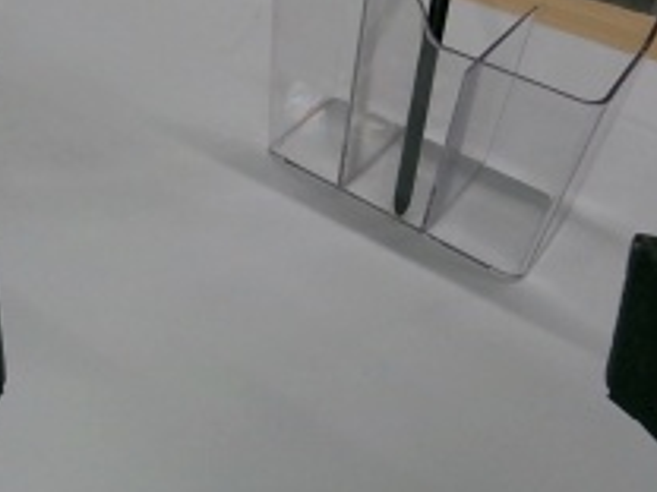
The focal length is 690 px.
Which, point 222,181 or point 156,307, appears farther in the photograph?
point 222,181

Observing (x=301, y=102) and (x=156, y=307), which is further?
(x=301, y=102)

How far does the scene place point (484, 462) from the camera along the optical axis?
22.6 cm

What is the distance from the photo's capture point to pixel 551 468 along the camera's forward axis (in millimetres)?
227

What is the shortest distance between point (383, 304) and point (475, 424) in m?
0.05

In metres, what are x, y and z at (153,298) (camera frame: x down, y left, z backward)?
(0.020, 0.067, -0.256)

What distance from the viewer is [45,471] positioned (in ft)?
0.68

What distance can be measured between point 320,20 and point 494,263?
11.5cm

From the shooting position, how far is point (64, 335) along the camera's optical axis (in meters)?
0.24

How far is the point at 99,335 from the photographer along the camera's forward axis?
0.792ft

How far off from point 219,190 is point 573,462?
0.17m

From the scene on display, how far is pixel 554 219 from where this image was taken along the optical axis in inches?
10.33

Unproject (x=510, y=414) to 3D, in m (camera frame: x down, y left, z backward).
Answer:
(0.056, -0.059, -0.239)

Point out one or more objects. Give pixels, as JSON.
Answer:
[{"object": "slim dark brush", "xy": [434, 33]}]

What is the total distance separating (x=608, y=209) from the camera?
0.31 meters

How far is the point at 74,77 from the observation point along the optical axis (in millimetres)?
348

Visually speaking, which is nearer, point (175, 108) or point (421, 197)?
point (421, 197)

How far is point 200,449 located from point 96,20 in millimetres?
279
